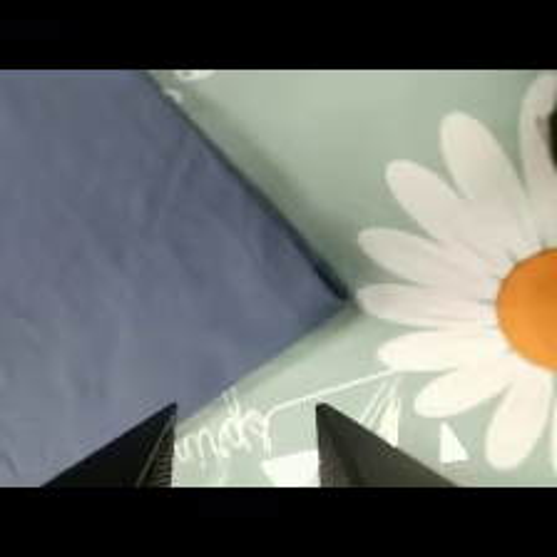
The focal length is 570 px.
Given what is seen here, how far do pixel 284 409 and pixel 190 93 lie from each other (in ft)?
0.43

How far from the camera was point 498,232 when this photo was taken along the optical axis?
0.16m

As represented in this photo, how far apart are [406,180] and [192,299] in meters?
0.11

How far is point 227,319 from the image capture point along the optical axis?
0.774 ft

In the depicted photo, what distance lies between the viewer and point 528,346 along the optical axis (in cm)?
17.3

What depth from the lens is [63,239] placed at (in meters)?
0.27

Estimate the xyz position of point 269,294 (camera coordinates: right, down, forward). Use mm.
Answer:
(11, -6, 217)

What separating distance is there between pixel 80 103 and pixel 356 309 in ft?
0.44

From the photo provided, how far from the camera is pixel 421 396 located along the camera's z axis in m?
0.20

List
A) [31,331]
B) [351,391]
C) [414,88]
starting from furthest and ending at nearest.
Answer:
1. [31,331]
2. [351,391]
3. [414,88]

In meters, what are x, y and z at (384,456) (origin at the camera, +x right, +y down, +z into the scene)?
(0.037, 0.039, 0.149)

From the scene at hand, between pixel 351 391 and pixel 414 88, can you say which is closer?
pixel 414 88

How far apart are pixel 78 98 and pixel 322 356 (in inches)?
5.45

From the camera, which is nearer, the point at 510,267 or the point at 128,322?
the point at 510,267

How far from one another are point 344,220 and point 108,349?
0.16m

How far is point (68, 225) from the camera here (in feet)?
0.86

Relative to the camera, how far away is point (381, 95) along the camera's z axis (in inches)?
6.37

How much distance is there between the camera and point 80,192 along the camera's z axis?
24.8 cm

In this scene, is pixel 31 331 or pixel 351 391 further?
pixel 31 331

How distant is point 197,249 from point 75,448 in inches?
7.90

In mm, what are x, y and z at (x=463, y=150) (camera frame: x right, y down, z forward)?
(61, -44, 157)

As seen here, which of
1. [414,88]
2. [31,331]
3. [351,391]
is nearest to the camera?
[414,88]

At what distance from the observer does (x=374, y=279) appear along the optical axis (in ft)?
0.62
